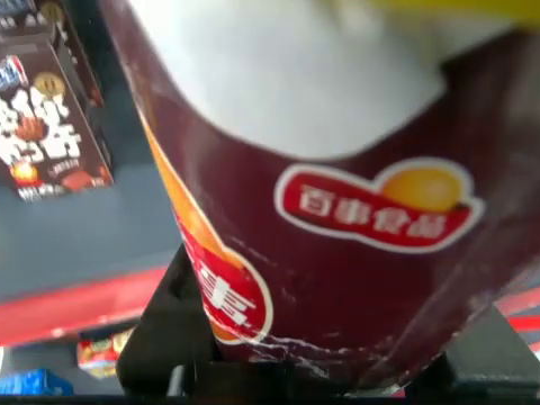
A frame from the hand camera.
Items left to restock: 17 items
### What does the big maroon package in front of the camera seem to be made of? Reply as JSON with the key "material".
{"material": "shiny plastic film"}

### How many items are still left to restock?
There are 17 items left to restock.

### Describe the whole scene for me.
A large maroon package with red and orange logos and white Chinese characters fills much of the view, held close to the camera by a dark gripper. Behind it are grey shelves with red edges. Brown boxes stand at the upper left, and a few colourful packages sit lower down.

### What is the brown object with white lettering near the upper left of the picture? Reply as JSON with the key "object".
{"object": "snack box"}

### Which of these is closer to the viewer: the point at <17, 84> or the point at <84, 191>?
The point at <17, 84>.

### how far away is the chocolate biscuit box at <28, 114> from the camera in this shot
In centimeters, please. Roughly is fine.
~30 cm.

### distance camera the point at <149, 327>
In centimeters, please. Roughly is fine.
~8 cm.

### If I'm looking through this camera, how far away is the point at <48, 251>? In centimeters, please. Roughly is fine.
~33 cm.

